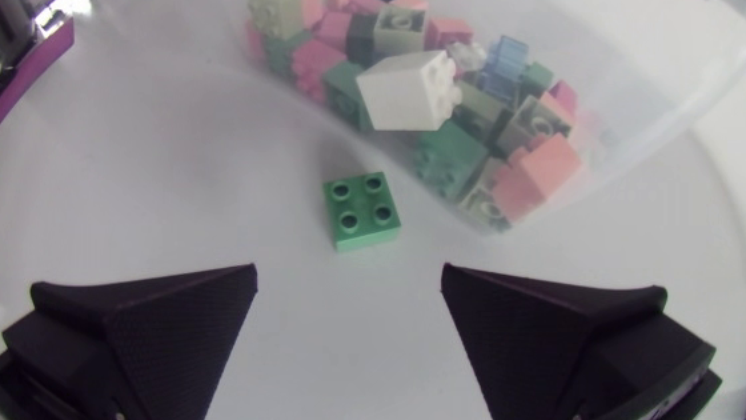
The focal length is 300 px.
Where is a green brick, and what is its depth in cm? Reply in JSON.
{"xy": [360, 204], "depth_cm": 14.2}
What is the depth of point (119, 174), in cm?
17.2
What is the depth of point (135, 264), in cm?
14.4
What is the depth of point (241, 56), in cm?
22.4
